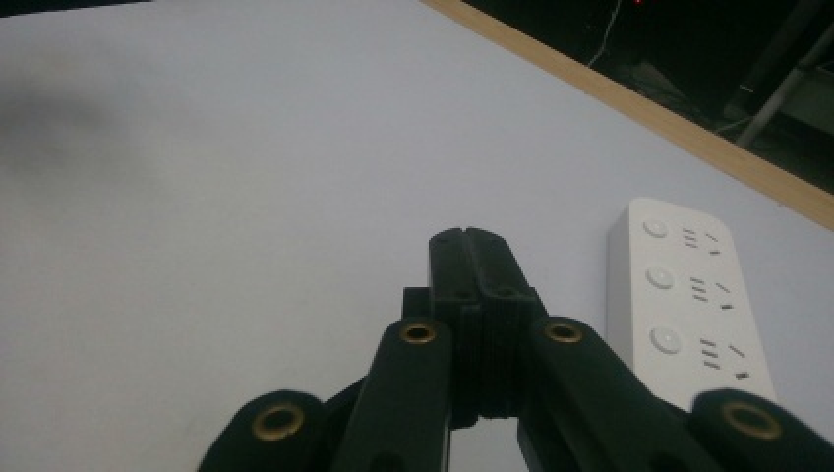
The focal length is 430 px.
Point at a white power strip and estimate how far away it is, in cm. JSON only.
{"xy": [681, 333], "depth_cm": 21.8}
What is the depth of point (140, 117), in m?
0.341
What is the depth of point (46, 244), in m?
0.249
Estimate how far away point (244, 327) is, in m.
0.229
